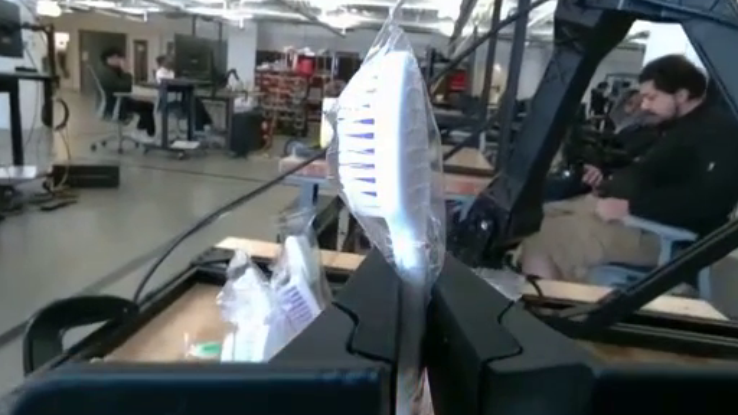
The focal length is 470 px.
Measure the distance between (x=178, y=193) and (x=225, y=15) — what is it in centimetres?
198.9

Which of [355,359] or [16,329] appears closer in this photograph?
[355,359]

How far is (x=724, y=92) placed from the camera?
0.374 meters

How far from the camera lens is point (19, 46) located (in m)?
3.449

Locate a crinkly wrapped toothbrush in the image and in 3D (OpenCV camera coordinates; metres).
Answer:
[388,167], at (0.003, -0.007, 0.083)

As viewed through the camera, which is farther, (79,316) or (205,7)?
(205,7)

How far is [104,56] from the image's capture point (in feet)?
14.231

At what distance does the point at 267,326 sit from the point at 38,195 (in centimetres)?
412.5

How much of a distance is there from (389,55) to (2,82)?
419.6 cm

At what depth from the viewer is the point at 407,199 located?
84 millimetres

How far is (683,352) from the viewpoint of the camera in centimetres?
55.5

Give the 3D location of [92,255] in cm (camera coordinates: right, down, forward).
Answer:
(-166.8, 29.1, 279.0)

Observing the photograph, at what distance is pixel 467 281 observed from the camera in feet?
0.277

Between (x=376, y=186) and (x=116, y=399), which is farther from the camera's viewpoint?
(x=376, y=186)

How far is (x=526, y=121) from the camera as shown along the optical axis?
0.508 meters

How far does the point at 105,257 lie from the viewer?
278.3 centimetres

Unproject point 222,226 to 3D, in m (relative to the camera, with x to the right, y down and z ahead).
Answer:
(-1.047, 0.138, 3.330)
